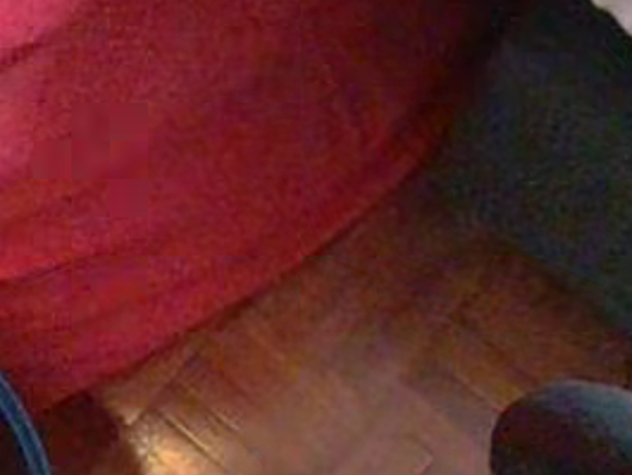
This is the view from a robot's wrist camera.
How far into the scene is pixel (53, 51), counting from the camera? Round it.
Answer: approximately 13 inches
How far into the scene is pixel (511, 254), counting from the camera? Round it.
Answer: approximately 27 inches
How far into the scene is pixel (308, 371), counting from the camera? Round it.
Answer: approximately 26 inches
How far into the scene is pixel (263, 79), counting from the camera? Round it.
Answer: approximately 19 inches
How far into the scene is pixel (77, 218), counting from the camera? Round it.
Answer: approximately 17 inches
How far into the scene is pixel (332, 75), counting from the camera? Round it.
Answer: approximately 21 inches
